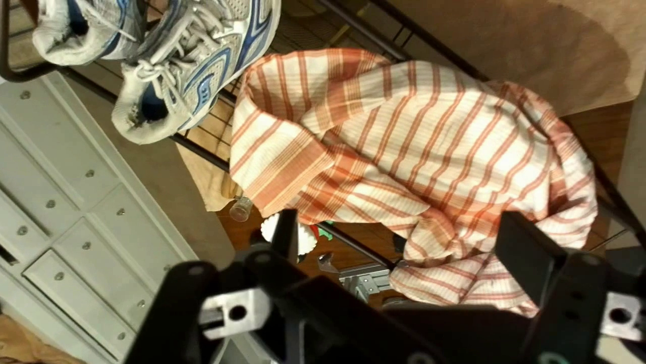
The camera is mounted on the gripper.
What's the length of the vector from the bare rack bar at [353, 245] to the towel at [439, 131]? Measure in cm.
25.0cm
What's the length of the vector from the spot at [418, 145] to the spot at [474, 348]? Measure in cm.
40.3cm
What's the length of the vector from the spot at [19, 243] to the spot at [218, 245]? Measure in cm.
97.5cm
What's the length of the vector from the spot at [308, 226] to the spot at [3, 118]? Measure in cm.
140.1cm
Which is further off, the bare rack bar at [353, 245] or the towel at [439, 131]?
the bare rack bar
